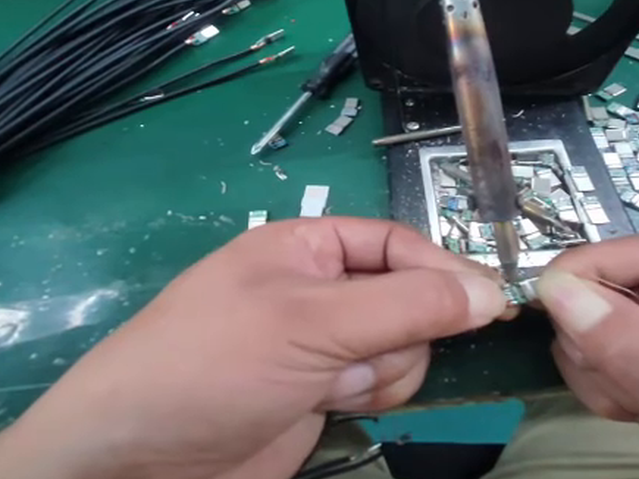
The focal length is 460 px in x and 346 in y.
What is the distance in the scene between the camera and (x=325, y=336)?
0.13 m

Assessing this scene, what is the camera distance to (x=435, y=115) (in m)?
0.23

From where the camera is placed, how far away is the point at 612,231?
0.19 meters

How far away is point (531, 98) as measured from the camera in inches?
8.59

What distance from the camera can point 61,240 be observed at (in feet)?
0.86

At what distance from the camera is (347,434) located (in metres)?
0.54

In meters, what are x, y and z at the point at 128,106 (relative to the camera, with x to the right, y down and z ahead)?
(-0.117, -0.107, 0.280)

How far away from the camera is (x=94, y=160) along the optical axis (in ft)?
0.90

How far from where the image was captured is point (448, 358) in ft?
0.68

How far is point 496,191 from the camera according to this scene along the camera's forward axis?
127 millimetres

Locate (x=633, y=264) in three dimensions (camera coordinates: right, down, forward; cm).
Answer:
(9.6, 1.1, 14.1)

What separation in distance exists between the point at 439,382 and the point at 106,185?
0.20 m

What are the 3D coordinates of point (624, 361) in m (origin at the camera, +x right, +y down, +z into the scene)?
(0.078, 0.040, 0.127)

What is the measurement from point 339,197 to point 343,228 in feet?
0.22
